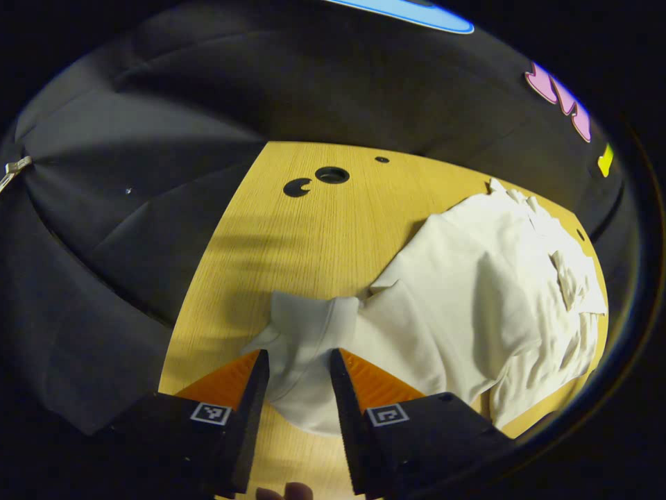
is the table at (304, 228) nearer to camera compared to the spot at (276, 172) yes
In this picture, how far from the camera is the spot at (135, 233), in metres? 0.326 metres
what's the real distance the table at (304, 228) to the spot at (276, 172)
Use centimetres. 15.0 centimetres
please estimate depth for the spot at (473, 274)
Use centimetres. 22.8 centimetres
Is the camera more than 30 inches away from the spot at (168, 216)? no
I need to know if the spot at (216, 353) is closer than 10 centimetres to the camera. no
